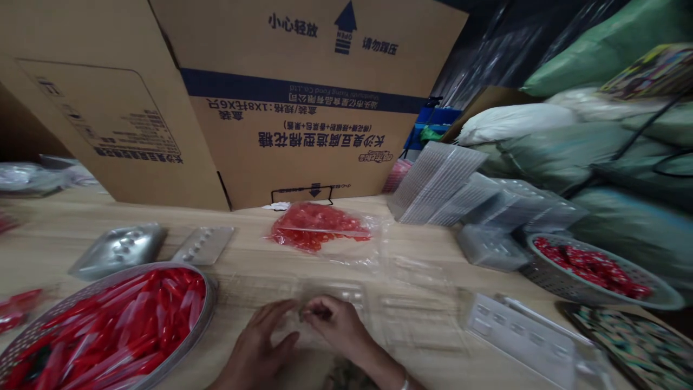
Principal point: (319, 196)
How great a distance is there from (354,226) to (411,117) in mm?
498

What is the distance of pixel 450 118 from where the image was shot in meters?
1.58

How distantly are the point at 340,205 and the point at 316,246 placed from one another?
0.27m

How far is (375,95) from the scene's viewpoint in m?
0.46

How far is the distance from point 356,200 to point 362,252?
0.33 meters

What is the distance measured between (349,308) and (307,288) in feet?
0.43

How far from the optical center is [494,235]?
1.831ft

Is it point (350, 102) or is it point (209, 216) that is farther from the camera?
point (209, 216)

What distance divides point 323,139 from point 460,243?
0.65 m

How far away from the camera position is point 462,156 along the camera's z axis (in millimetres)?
455

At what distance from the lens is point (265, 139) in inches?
18.16

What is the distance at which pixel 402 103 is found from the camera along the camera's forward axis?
50.0cm

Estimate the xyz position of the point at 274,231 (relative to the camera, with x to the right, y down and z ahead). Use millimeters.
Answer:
(-132, 138, 504)

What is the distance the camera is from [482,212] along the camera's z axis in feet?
1.90

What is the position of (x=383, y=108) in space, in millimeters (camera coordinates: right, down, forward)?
(186, -337, 498)

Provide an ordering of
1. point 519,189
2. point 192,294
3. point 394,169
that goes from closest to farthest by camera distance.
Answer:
1. point 192,294
2. point 519,189
3. point 394,169

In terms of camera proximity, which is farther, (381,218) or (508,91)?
(508,91)

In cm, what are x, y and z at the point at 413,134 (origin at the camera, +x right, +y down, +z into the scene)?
(81.3, -70.1, 148.8)

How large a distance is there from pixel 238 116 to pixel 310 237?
1.485 ft

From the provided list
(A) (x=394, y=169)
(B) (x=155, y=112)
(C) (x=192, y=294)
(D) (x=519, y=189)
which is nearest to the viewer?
(C) (x=192, y=294)

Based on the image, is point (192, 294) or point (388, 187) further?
point (388, 187)

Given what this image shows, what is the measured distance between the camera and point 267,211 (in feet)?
2.08

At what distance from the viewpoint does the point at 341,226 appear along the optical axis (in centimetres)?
55.7
